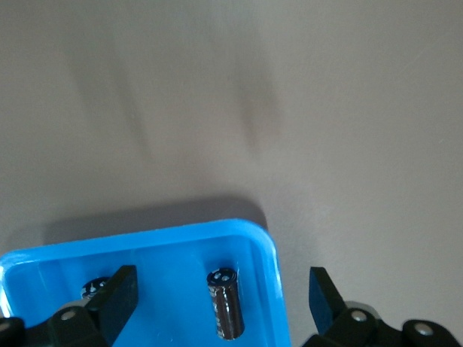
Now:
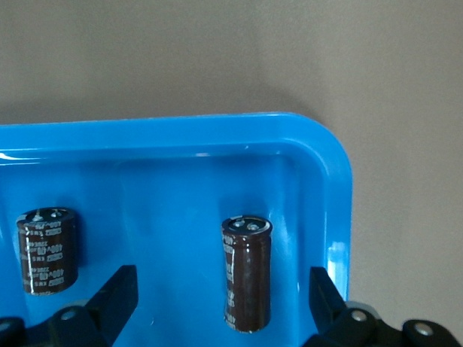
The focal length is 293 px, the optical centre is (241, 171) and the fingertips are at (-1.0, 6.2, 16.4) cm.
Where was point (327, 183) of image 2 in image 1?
[262, 253]
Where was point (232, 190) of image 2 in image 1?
[210, 254]
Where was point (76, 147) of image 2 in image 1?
[111, 251]
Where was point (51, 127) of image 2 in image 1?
[91, 241]
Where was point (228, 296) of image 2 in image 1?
[216, 320]
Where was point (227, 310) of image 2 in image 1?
[217, 328]
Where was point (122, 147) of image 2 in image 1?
[139, 247]
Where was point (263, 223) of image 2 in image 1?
[231, 274]
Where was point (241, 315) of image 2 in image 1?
[225, 331]
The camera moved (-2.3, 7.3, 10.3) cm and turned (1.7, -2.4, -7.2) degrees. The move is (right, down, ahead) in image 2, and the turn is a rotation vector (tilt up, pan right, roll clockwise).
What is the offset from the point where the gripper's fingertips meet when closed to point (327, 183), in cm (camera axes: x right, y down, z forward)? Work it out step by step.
Match in image 1: (262, 253)
Lens distortion: small
Without the rotation = (262, 253) rotated by (-1.7, 2.4, 7.2) degrees = (263, 266)
Parallax in y = 266 - 183 = 83 px
Pixels from centre = 266 - 171 = 95 px
Depth = (focal length * move down - pixels from centre * move ahead) / parallax = (293 * 7.3 - 95 * 10.3) / 83 = (2138.9 - 978.5) / 83 = 1160.4 / 83 = 14.0 cm
Right of the camera = (x - centre x) * depth / focal length = (327 - 241) * 14.0 / 293 = 4.1 cm
Down from the camera = (y - centre y) * depth / focal length = (183 - 171) * 14.0 / 293 = 0.6 cm
From the fingertips = (right, down, depth) - fingertips = (4.1, 0.6, 14.0) - (-1.0, 6.2, 16.4) = (5.1, -5.6, -2.4) cm
Would closing now pinch that exact spot? no
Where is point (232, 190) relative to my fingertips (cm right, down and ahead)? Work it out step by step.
Match in image 1: (210, 254)
Lens distortion: small
Without the rotation = (210, 254) rotated by (-1.7, 2.4, 7.2) degrees = (211, 259)
Parallax in y = 259 - 190 = 69 px
Pixels from centre = 259 - 171 = 88 px
Depth = (focal length * move down - pixels from centre * move ahead) / parallax = (293 * 7.3 - 88 * 10.3) / 69 = (2138.9 - 906.4) / 69 = 1232.5 / 69 = 17.9 cm
Right of the camera = (x - centre x) * depth / focal length = (232 - 241) * 17.9 / 293 = -0.5 cm
Down from the camera = (y - centre y) * depth / focal length = (190 - 171) * 17.9 / 293 = 1.2 cm
From the fingertips = (right, down, depth) - fingertips = (-0.5, 1.2, 17.9) - (-1.0, 6.2, 16.4) = (0.5, -5.0, 1.5) cm
Would closing now pinch that exact spot? no
